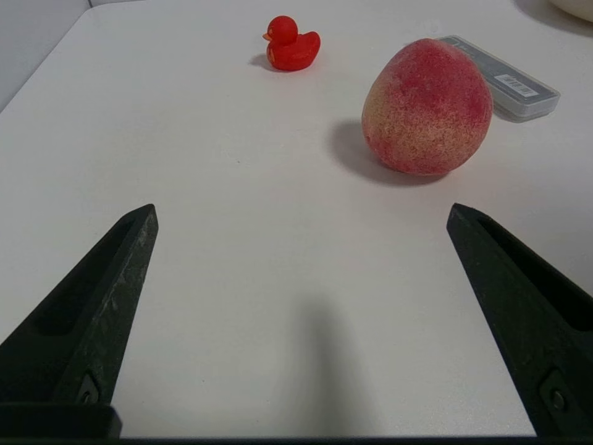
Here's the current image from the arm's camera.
Input: What's smaller in real life, the peach seen at [427, 107] or the red toy seen at [293, 48]?
Output: red toy
Input: If you use the red toy seen at [293, 48] as a reference, is the barcode label seen at [504, 78] on the left or the right in the photo?
Output: right
Input: depth check: moving the peach seen at [427, 107] to the red toy seen at [293, 48], does it go closer to the camera or farther from it?
Output: farther
Input: Taking the red toy seen at [293, 48] as reference, does the peach seen at [427, 107] lie to the right or left of it in the picture?
Output: right
